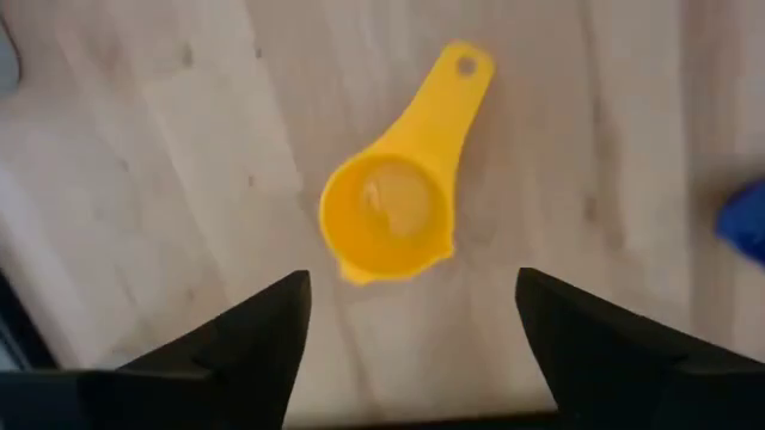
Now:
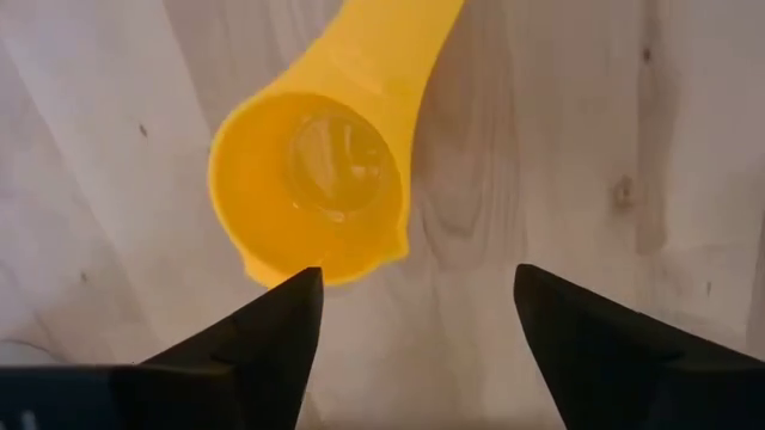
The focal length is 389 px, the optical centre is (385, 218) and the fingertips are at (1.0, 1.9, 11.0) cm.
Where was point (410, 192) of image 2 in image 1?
[454, 214]
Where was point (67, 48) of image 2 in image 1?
[201, 124]
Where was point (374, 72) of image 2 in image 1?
[431, 141]
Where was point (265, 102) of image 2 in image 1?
[361, 162]
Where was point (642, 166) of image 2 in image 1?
[602, 189]
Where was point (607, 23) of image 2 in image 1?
[571, 102]
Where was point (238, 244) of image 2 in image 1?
[338, 255]
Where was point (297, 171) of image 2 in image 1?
[371, 205]
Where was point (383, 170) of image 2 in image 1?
[432, 203]
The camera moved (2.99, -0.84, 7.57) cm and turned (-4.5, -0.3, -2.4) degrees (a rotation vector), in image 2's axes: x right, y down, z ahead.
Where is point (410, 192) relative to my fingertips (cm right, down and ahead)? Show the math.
In image 1: (454, 214)
Lens distortion: small
With the camera's turn undone = (454, 214) rotated by (4.5, 0.3, 2.4) degrees = (457, 186)
Parallax in x = 457 - 410 = 47 px
Pixels from centre = 457 - 385 = 72 px
Depth = (focal length * move right - pixels from centre * move ahead) / parallax = (389 * 2.99 - 72 * 7.57) / 47 = (1163.11 - 545.04) / 47 = 618.07 / 47 = 13.2 cm
Right of the camera = (x - centre x) * depth / focal length = (410 - 385) * 13.2 / 389 = 0.8 cm
Down from the camera = (y - centre y) * depth / focal length = (192 - 218) * 13.2 / 389 = -0.9 cm
Offset = (right, down, depth) - fingertips = (0.8, -0.9, 13.2) - (1.0, 1.9, 11.0) = (-0.2, -2.8, 2.2) cm
If I closed now, would that point be between the fingertips? no
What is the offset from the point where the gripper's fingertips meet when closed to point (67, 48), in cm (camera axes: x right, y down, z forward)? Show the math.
In image 1: (201, 124)
Lens distortion: small
With the camera's turn undone = (201, 124) rotated by (4.5, 0.3, 2.4) degrees = (204, 83)
Parallax in x = 204 - 67 = 137 px
Pixels from centre = 204 - 385 = -181 px
Depth = (focal length * move right - pixels from centre * move ahead) / parallax = (389 * 2.99 - (-181) * 7.57) / 137 = (1163.11 - (-1370.17)) / 137 = 2533.28 / 137 = 18.5 cm
Right of the camera: about -15.4 cm
Down from the camera: about -8.2 cm
Offset = (right, down, depth) - fingertips = (-15.4, -8.2, 18.5) - (1.0, 1.9, 11.0) = (-16.4, -10.1, 7.5) cm
If I closed now, would that point be between the fingertips? no
